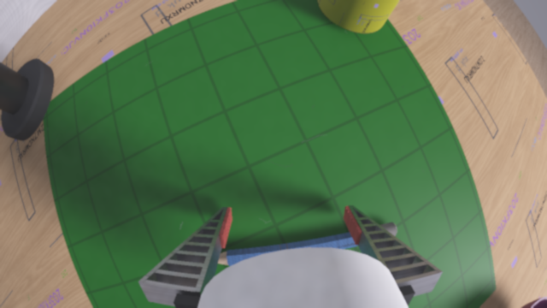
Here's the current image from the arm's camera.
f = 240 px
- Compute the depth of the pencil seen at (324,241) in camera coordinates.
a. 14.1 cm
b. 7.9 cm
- a
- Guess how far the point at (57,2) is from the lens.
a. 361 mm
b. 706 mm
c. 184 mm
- c
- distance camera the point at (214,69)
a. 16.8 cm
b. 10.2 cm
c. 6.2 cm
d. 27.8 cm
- a
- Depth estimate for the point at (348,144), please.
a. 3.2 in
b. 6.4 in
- b
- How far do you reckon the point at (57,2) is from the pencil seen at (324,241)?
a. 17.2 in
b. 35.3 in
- a
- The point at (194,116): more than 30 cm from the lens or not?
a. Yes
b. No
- b
